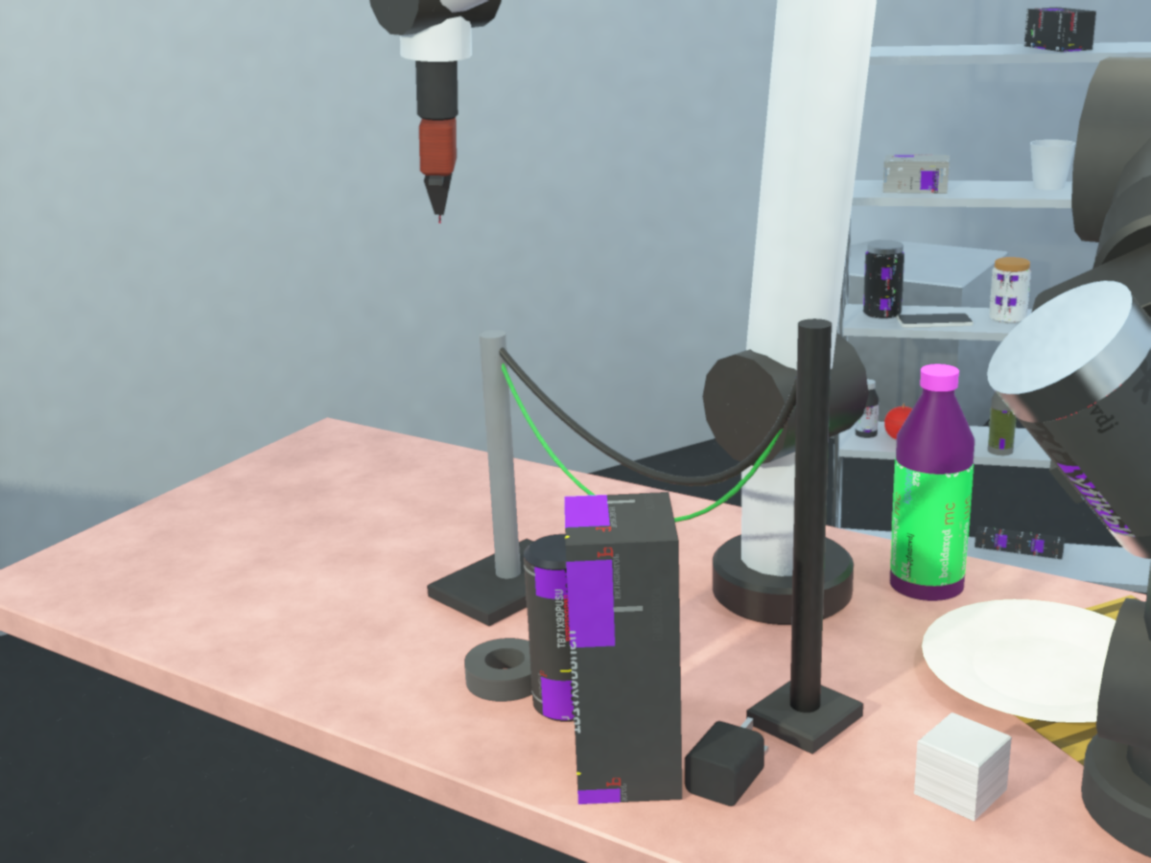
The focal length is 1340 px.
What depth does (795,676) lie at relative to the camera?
961mm

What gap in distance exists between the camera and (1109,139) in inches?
25.07

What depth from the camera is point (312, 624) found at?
1149mm

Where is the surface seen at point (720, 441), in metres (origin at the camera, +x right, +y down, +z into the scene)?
(0.120, 0.008, 1.101)

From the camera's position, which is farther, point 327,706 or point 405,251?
point 405,251

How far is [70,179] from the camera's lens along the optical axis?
2675 millimetres

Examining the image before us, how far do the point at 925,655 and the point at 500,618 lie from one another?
0.35 metres

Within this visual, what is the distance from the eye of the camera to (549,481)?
1.41m

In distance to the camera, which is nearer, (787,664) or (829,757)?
(829,757)

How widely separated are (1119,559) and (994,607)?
6.728 ft

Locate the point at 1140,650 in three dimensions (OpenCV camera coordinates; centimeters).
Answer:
(34.5, 13.4, 81.5)

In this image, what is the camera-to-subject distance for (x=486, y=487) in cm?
140.6

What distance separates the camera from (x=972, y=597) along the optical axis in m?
1.15

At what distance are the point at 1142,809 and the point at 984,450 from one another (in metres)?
2.11

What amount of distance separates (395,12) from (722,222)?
7.652 feet

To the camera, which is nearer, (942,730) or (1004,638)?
(942,730)

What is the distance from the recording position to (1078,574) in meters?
2.90
